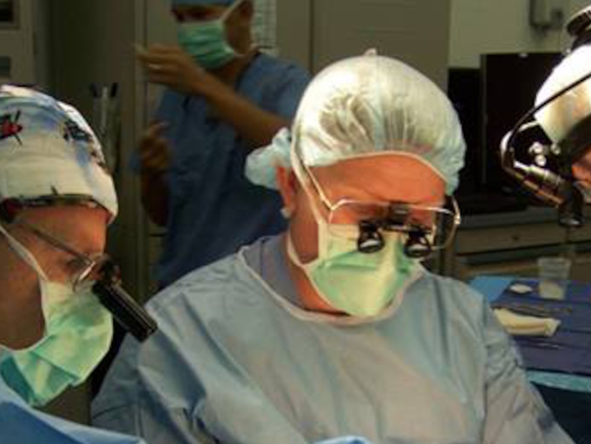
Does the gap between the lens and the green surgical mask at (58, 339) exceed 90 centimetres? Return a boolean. true
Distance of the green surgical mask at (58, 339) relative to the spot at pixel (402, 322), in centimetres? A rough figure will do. ~43 centimetres
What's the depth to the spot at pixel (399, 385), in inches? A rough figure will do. ~69 inches
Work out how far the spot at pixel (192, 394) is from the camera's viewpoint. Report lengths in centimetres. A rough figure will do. ~170 centimetres
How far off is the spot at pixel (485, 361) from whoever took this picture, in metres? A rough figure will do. ~1.83 metres
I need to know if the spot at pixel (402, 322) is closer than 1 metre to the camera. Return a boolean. false
